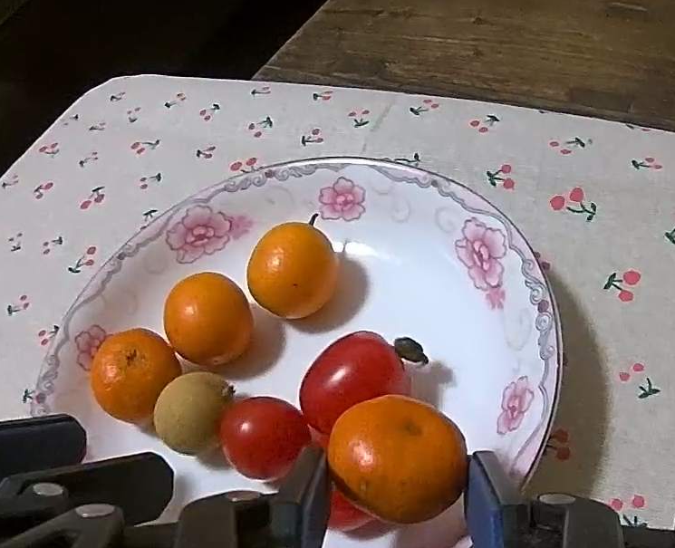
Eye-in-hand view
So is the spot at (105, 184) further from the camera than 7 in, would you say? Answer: Yes.
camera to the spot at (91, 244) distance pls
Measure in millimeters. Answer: 336 mm.
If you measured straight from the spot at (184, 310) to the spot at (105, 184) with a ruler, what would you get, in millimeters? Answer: 160 mm.
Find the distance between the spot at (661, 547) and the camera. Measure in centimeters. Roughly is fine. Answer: 8 cm.
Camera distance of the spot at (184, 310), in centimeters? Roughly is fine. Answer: 24 cm.
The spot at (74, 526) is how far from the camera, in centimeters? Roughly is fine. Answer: 9 cm.
